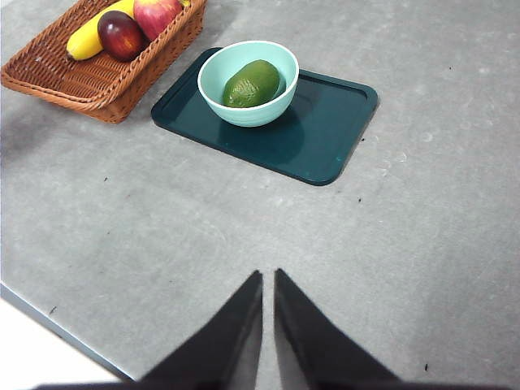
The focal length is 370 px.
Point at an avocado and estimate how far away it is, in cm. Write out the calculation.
Location: (250, 84)
Opposite edges: (223, 96), (279, 74)
Apparent size = √((279 − 223)² + (96 − 74)²) = 60 px
Real size ≈ 7.4 cm
Distance from the camera = focal length × real size ÷ apparent size = 370 × 7.4 ÷ 60 = 45.6 cm
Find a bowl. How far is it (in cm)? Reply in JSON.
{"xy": [213, 77], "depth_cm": 45.7}
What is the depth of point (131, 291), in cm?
36.3
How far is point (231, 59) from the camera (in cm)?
46.6
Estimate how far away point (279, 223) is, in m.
0.386
